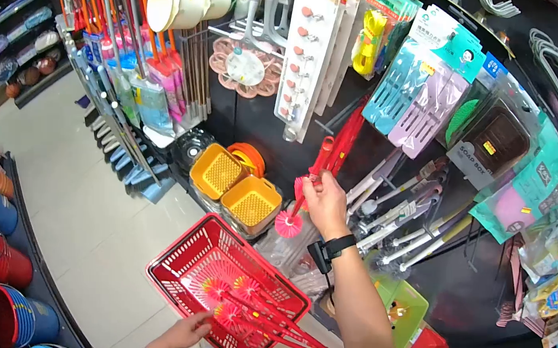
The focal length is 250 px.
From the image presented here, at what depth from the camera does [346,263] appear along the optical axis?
1.321 ft

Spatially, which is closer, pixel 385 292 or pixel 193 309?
pixel 193 309

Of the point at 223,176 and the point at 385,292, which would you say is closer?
the point at 385,292

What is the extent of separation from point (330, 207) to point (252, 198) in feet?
2.65

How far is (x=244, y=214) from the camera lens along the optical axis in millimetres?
1204

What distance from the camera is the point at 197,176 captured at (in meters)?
1.19

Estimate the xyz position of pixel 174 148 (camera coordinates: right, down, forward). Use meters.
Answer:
(-0.575, -0.141, 1.274)

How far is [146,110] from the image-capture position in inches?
47.03

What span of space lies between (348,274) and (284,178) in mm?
1035

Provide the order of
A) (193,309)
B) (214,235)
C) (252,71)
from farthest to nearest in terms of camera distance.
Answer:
(214,235) > (252,71) > (193,309)

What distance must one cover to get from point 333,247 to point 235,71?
0.71 metres

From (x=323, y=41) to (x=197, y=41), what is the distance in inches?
24.72

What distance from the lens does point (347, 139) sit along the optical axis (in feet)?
2.30

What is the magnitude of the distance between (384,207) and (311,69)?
651 mm

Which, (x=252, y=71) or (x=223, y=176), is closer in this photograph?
(x=252, y=71)

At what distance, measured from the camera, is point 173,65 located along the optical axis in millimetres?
984

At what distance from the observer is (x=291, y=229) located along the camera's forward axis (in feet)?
2.59

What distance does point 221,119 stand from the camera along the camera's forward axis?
1.37m

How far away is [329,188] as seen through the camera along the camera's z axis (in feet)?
1.55

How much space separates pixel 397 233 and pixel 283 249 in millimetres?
555

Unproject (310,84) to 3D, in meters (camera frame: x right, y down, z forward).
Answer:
(0.069, -0.184, 0.486)

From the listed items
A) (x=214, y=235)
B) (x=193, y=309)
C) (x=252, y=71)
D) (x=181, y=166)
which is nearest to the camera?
(x=193, y=309)

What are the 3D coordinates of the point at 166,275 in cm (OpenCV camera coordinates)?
(-40.6, 38.5, 79.1)
